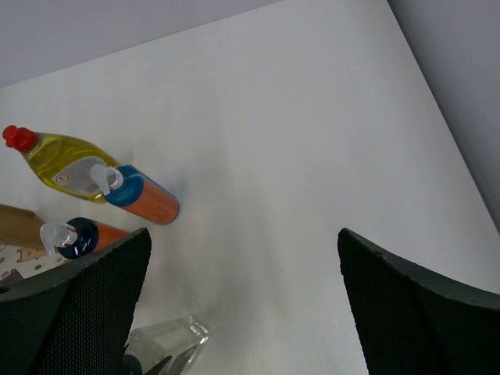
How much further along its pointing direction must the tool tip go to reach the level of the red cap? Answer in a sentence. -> The forward distance from the fingertips along the tool axis to the red cap is 21 centimetres.
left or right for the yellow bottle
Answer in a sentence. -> To bring the tool in line with the yellow bottle, nudge it left.
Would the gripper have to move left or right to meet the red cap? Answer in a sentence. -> The red cap lies to the gripper's left.
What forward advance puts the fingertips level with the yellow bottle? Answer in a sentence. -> In the gripper's forward direction, the gap from the tips to the yellow bottle measures 23 centimetres.
